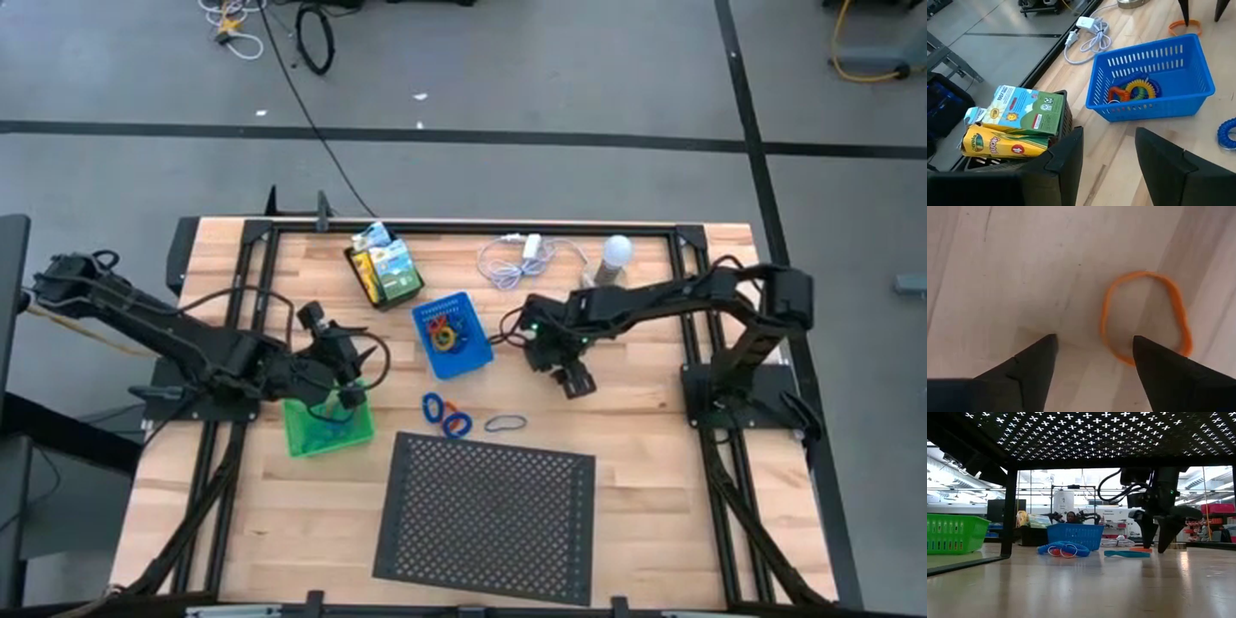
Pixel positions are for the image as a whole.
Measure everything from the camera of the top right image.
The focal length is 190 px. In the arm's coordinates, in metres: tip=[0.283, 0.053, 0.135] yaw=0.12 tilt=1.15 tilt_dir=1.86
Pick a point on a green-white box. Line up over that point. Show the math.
Green-white box: at (1024, 108)
Spot straight below the gripper: (1148, 205)
Offset right in the picture: about -0.136 m
Offset up in the picture: about 0.113 m
Picture right, in the arm's axes = (cos(yaw), sin(yaw)) = (cos(0.12), sin(0.12)) = (0.993, 0.120)
Picture up, in the arm's axes = (-sin(yaw), cos(yaw)) = (-0.120, 0.993)
Move = offset right * picture right + offset up * picture up = -0.136 * (0.993, 0.120) + 0.113 * (-0.120, 0.993) = (-0.149, 0.096) m
Goal = tip + move = (0.283, 0.053) + (-0.149, 0.096) = (0.134, 0.149) m
Length of the move = sqrt((-0.149)^2 + 0.096^2) = 0.177 m
Lined up to begin with (within 0.02 m)? 0.177 >= 0.02, so no
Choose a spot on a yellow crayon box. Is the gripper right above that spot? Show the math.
Yellow crayon box: at (995, 143)
Spot straight below the gripper: (1148, 205)
Offset right in the picture: about -0.151 m
Offset up in the picture: about 0.056 m
Picture right, in the arm's axes = (cos(yaw), sin(yaw)) = (cos(0.12), sin(0.12)) = (0.993, 0.120)
Picture up, in the arm's axes = (-sin(yaw), cos(yaw)) = (-0.120, 0.993)
Move = offset right * picture right + offset up * picture up = -0.151 * (0.993, 0.120) + 0.056 * (-0.120, 0.993) = (-0.157, 0.037) m
Goal = tip + move = (0.283, 0.053) + (-0.157, 0.037) = (0.126, 0.090) m
Length of the move = sqrt((-0.157)^2 + 0.037^2) = 0.161 m
Lined up (within 0.02 m)? 0.161 >= 0.02, so no
